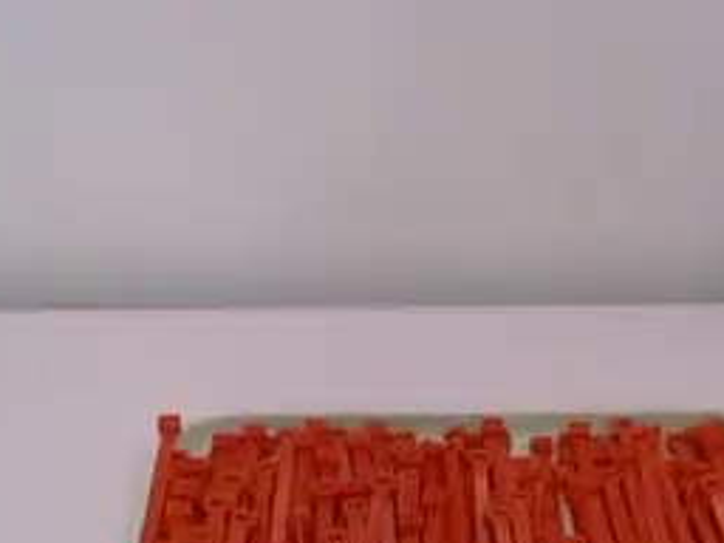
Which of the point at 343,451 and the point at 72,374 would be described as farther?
the point at 72,374

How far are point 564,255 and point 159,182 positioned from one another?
214 mm

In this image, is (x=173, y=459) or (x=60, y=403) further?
(x=60, y=403)

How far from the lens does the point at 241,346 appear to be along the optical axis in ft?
1.76

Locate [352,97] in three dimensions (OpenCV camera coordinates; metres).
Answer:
(-0.004, -0.083, 0.555)

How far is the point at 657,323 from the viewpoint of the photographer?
559 mm

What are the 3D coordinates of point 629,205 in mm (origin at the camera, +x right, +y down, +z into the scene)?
(140, -34, 581)

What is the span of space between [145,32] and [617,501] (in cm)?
30.8

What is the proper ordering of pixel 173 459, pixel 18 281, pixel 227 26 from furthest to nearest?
pixel 18 281 → pixel 227 26 → pixel 173 459

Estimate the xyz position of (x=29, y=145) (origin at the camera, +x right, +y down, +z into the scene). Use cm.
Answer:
(-16.3, -6.1, 56.0)

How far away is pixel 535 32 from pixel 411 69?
0.06 metres

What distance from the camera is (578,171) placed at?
1.880 feet

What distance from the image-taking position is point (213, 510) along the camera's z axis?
409 mm

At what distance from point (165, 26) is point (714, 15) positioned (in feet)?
0.85

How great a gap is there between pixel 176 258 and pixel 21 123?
0.329 ft

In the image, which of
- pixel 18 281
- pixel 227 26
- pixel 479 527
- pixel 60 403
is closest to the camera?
pixel 479 527

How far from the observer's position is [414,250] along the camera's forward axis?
1.930ft

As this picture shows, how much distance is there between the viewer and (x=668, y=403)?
493mm

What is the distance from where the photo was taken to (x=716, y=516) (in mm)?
402

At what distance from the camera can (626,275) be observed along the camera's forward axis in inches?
23.55

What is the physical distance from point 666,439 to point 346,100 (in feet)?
0.74

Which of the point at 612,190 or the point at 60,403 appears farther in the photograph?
the point at 612,190

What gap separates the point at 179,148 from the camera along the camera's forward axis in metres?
0.56
